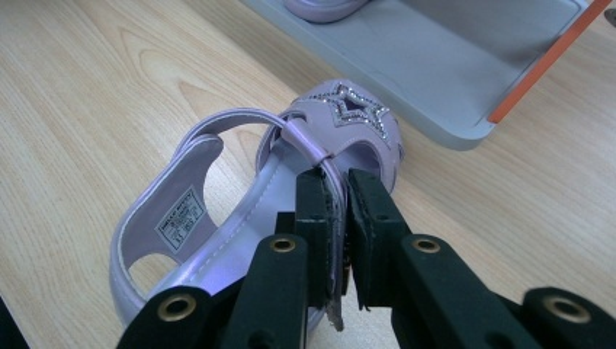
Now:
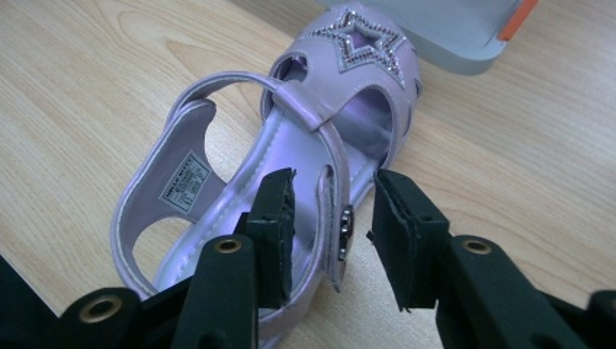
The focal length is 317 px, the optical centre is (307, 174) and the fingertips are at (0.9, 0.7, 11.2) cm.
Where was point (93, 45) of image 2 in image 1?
[112, 78]
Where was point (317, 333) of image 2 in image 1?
out of view
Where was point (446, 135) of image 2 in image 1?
[427, 207]
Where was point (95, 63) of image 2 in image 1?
[110, 95]
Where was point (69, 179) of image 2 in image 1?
[64, 204]
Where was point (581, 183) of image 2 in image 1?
[550, 273]
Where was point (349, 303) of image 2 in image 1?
out of view
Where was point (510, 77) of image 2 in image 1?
[496, 157]
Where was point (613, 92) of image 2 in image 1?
[592, 185]
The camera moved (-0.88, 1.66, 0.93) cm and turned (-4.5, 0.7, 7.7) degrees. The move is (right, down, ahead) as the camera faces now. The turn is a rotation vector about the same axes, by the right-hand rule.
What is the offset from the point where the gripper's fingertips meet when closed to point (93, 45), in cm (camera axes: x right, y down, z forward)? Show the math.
Same point in image 1: (112, 78)
Lens distortion: small
Corrected for the turn = (112, 78) rotated by (4.5, -0.7, -7.7) degrees = (89, 78)
Shift in y = 78 − 45 = 33 px
Pixels from centre = 78 − 174 = -96 px
Depth = (focal length × move down − pixels from centre × move ahead) / shift = (317 × 1.66 − (-96) × 0.93) / 33 = (526.22 − (-89.28)) / 33 = 615.5 / 33 = 18.7 cm
Right of the camera = (x − centre x) × depth / focal length = (93 − 307) × 18.7 / 317 = -12.6 cm
Down from the camera = (y − centre y) × depth / focal length = (45 − 174) × 18.7 / 317 = -7.6 cm
From the fingertips = (right, down, depth) − fingertips = (-12.6, -7.6, 18.7) − (0.9, 0.7, 11.2) = (-13.5, -8.3, 7.5) cm
Is that point where the fingertips would close? no
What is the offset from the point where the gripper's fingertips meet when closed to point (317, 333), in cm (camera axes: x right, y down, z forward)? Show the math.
Same point in image 1: out of view, so can't triangulate
Depth by eye ≈ 12.3 cm
Right of the camera = (x − centre x) × depth / focal length = (317 − 307) × 12.3 / 317 = 0.4 cm
Down from the camera = (y − centre y) × depth / focal length = (333 − 174) × 12.3 / 317 = 6.2 cm
From the fingertips = (right, down, depth) − fingertips = (0.4, 6.2, 12.3) − (0.9, 0.7, 11.2) = (-0.5, 5.5, 1.1) cm
Is that point where the fingertips would close? no
